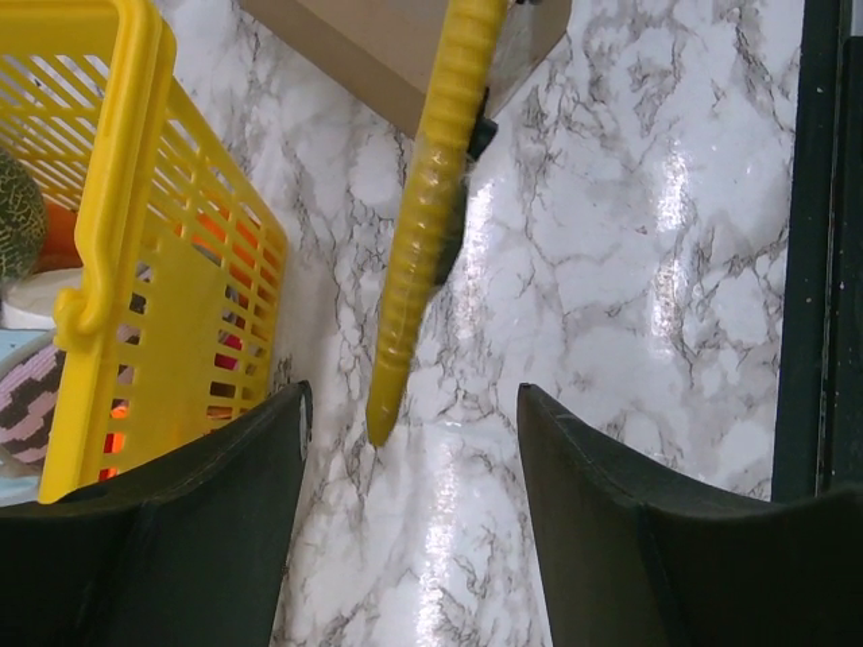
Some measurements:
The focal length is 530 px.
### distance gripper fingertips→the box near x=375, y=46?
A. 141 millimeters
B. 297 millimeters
B

